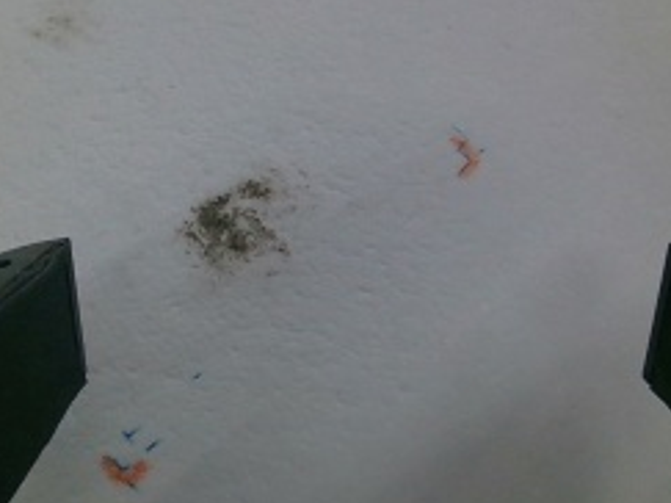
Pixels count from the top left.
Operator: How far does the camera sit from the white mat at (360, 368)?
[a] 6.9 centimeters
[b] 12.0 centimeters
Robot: [b] 12.0 centimeters
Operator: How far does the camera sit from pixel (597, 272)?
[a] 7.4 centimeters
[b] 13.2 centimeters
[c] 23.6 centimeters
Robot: [b] 13.2 centimeters
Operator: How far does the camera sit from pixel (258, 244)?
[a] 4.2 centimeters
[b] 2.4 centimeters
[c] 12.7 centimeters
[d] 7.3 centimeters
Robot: [c] 12.7 centimeters
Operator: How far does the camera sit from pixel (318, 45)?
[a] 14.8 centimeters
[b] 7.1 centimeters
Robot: [a] 14.8 centimeters
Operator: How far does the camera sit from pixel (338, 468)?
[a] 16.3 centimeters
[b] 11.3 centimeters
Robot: [b] 11.3 centimeters
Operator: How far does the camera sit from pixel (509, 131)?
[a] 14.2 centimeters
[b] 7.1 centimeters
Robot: [a] 14.2 centimeters
